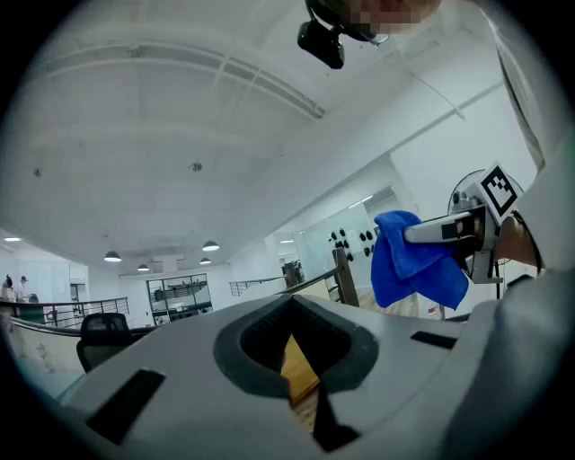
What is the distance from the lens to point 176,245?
429.8 centimetres

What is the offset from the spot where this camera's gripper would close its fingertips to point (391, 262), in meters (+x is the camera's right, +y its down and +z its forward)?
(0.156, 0.003, 0.078)

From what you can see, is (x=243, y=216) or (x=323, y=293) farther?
(x=243, y=216)

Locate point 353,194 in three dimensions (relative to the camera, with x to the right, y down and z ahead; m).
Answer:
(1.774, -0.952, 3.569)

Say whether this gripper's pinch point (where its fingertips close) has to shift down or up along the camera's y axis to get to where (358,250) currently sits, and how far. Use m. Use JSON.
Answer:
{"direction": "down", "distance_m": 0.577}

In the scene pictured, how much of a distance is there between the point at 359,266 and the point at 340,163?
2.974 metres

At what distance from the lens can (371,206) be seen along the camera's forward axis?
11.549ft

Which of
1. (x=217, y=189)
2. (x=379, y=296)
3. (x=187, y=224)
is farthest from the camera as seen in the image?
(x=187, y=224)

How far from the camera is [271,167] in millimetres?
3019

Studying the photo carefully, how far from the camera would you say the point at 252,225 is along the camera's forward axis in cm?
384.5

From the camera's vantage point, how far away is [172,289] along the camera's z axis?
4645 mm

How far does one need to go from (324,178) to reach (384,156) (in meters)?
0.958

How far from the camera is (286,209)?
286.5cm

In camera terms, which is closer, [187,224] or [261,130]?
[261,130]

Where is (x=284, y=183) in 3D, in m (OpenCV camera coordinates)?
(-0.130, -0.946, 2.797)

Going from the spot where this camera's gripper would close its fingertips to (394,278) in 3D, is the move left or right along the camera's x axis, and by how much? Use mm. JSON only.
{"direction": "right", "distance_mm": 159}

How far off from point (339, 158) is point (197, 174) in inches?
109.56

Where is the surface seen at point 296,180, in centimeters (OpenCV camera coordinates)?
(12.6, -94.0, 256.1)

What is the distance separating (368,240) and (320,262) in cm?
171.6

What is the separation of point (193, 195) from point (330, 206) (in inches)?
148.93

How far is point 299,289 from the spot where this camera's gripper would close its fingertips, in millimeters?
1291

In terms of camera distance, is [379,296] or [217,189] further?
[217,189]

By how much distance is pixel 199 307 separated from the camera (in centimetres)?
490.3

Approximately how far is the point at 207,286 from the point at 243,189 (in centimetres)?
493.6

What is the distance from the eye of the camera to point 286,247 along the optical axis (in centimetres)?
476.4

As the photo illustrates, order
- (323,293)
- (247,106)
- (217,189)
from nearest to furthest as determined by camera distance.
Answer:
(323,293), (247,106), (217,189)

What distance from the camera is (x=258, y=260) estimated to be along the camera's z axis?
14.436 ft
